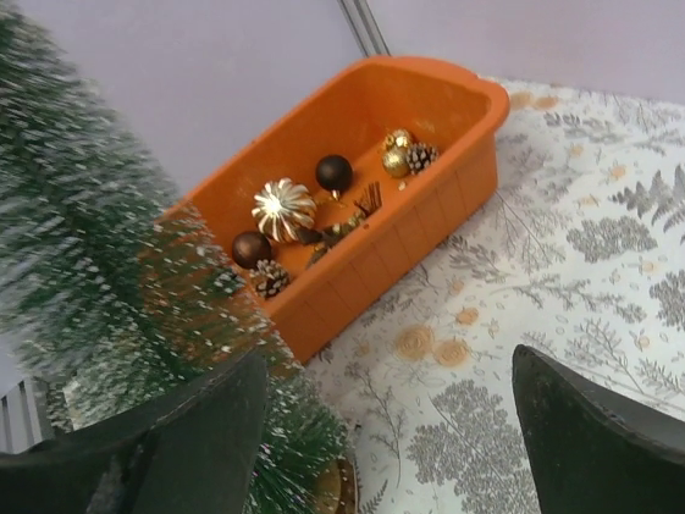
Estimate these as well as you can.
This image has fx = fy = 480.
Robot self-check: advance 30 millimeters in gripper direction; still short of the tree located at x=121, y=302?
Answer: Yes.
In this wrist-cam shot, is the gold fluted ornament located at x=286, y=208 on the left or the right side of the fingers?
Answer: Left.
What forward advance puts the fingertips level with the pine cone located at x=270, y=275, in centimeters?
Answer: 27.2 centimeters.
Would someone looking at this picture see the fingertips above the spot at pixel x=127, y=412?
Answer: Yes.
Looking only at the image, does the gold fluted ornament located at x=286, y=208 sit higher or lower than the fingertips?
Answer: Higher.
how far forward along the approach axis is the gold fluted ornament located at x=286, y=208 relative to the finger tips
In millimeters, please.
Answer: 351 millimeters.
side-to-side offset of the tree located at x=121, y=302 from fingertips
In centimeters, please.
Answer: Left by 12.5 centimeters.
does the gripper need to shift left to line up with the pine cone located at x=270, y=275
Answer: Yes.
